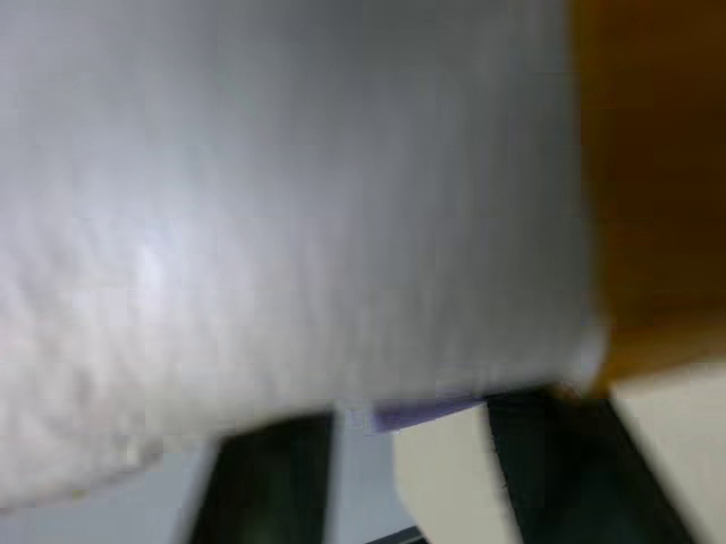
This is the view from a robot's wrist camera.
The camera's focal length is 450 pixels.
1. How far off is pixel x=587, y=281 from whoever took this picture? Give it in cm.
4.8 cm
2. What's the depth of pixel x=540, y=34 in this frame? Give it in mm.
41 mm
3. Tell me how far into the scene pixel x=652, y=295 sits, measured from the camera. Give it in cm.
4.9 cm
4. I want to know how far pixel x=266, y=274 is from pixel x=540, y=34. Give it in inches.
1.4 in
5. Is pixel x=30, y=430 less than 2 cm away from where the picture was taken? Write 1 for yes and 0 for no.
0
